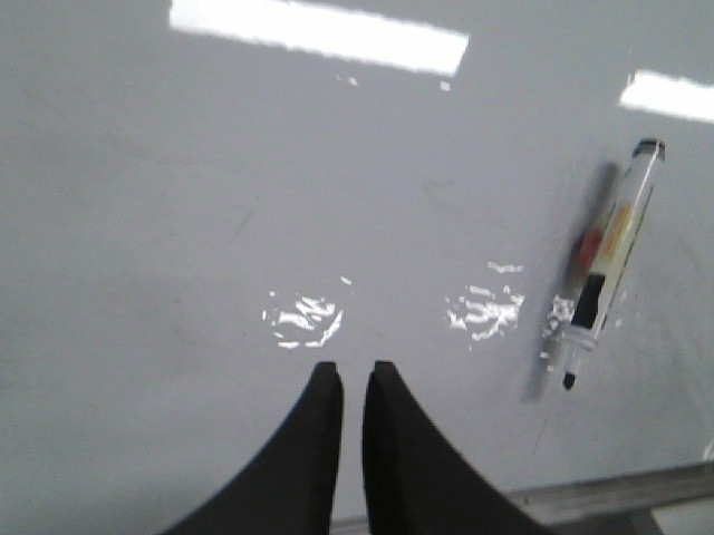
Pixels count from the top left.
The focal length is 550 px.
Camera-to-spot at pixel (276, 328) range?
About 9.1 inches.
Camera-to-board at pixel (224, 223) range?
About 8.8 inches.
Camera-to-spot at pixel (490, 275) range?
About 10.8 inches.
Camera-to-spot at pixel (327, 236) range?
About 9.5 inches.
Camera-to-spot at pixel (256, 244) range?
About 9.0 inches.
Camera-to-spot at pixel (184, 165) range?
About 8.6 inches.
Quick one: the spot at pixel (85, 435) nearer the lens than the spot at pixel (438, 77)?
Yes.
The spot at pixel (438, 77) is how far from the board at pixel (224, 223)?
About 5.0 inches.
